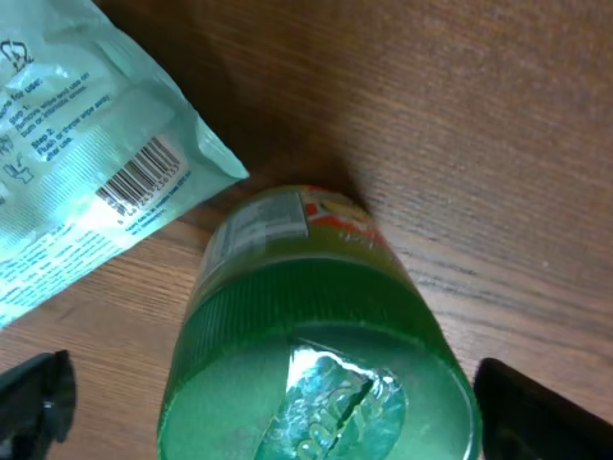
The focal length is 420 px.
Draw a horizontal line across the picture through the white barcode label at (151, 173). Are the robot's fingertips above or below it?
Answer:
Below.
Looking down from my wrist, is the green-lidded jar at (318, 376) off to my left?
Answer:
No.
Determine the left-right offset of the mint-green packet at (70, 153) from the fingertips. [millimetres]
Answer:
52 millimetres left.
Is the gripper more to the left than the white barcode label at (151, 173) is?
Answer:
No.
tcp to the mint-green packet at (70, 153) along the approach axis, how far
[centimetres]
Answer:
3.7 centimetres.
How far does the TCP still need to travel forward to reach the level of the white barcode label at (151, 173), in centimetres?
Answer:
4.4 centimetres.
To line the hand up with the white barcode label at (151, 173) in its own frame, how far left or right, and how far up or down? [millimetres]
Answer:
32 millimetres left, 36 millimetres up.
